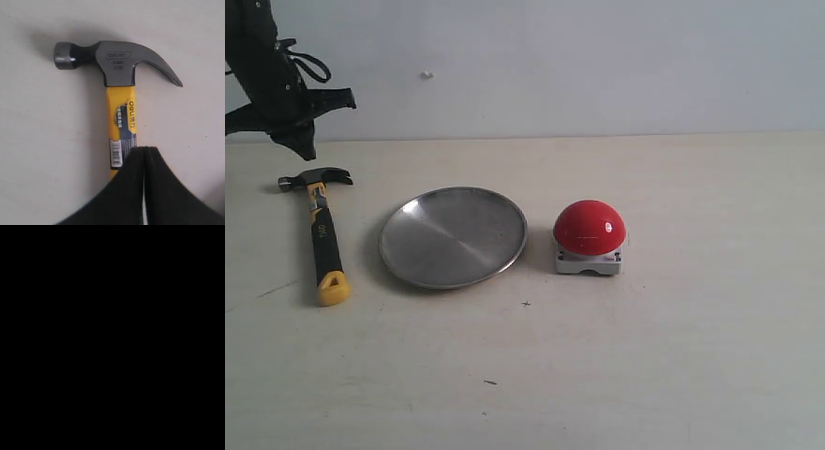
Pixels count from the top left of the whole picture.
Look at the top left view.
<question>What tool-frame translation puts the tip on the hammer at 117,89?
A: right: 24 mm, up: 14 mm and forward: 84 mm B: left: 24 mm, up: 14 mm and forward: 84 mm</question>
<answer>B: left: 24 mm, up: 14 mm and forward: 84 mm</answer>
